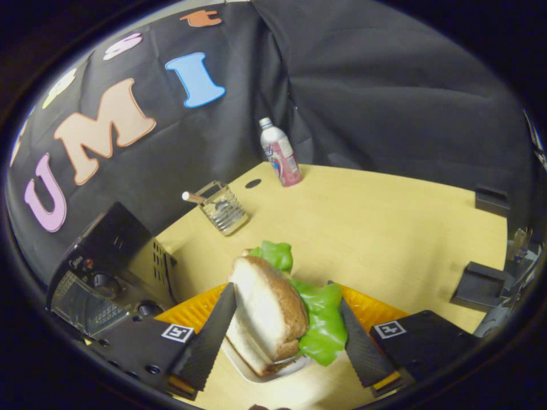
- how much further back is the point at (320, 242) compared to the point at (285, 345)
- 0.191 meters.
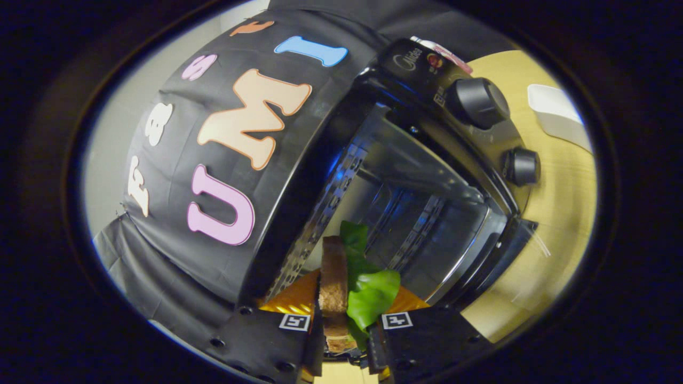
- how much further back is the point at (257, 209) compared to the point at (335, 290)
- 0.456 meters.
